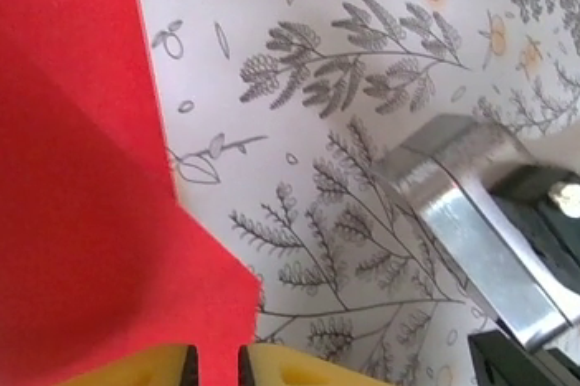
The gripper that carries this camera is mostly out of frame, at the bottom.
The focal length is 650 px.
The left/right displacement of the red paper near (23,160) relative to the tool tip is 3.4 cm to the left.
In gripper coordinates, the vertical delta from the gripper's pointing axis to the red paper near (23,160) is 1.9 cm up.
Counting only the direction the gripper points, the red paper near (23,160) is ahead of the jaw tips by 2.9 cm.
